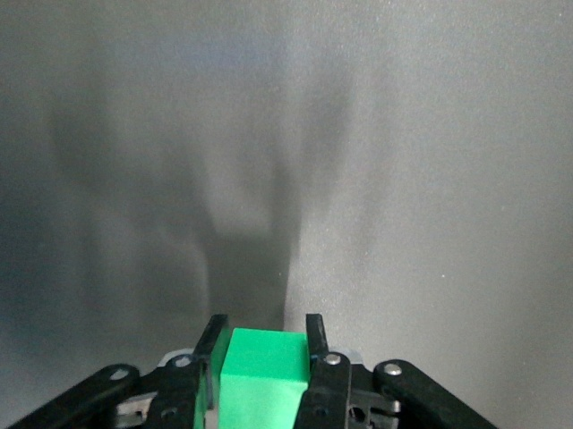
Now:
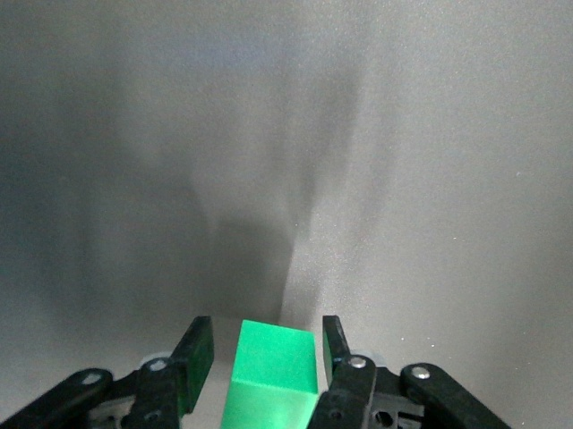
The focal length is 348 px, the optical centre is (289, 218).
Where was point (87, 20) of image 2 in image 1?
[51, 93]
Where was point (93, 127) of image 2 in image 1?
[67, 194]
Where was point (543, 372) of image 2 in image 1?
[547, 402]
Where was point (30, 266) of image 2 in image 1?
[16, 331]
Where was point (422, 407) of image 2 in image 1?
on the gripper
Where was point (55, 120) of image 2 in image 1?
[29, 190]
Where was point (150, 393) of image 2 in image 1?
on the gripper
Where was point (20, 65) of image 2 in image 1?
out of view
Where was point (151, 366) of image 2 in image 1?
on the gripper
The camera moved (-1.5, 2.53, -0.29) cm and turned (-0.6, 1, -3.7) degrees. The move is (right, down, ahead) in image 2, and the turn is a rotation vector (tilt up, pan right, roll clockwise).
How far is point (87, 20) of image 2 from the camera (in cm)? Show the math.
Same point in image 1: (51, 93)
Lens distortion: small
With the camera's turn undone = (51, 93) rotated by (0.6, -1, 3.7) degrees = (50, 72)
Shift in y = 72 - 20 = 52 px
Pixels from centre = 72 - 218 = -146 px
Depth = (focal length · move down - pixels from centre · move ahead) / shift = (348 · 2.53 - (-146) · (-0.29)) / 52 = (880.44 - 42.34) / 52 = 838.1 / 52 = 16.1 cm
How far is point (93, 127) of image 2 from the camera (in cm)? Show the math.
Same point in image 1: (67, 194)
Lens distortion: small
With the camera's turn undone = (67, 194) rotated by (0.6, -1, 3.7) degrees = (60, 175)
Shift in y = 175 - 127 = 48 px
Pixels from centre = 175 - 218 = -43 px
Depth = (focal length · move down - pixels from centre · move ahead) / shift = (348 · 2.53 - (-43) · (-0.29)) / 48 = (880.44 - 12.47) / 48 = 867.97 / 48 = 18.1 cm
